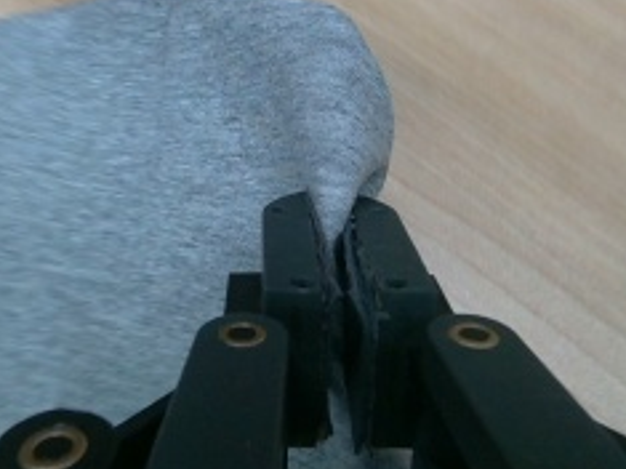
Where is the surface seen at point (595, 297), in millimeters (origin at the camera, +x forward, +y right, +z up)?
(136, 64, -14)

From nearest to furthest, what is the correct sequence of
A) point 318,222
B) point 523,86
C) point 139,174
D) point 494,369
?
1. point 494,369
2. point 318,222
3. point 139,174
4. point 523,86

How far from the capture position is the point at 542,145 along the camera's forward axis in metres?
0.146

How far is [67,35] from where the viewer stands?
0.148 m

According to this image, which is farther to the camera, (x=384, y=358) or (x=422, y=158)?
(x=422, y=158)

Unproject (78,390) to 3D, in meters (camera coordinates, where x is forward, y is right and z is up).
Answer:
(0.104, -0.043, -0.028)

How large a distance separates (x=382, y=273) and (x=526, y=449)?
0.107 ft

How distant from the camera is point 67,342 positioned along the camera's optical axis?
12.3cm

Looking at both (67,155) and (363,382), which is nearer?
(363,382)

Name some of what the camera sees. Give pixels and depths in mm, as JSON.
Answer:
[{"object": "grey hat", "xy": [43, 217], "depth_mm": 135}]

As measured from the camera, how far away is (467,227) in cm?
14.0

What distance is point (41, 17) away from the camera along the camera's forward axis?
0.150 meters

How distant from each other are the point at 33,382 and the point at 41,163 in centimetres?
5.3

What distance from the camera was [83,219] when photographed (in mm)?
132

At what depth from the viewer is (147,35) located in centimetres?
14.6

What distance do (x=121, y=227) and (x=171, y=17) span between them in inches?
2.37

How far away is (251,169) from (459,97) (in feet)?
0.203

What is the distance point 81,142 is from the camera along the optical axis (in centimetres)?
14.1
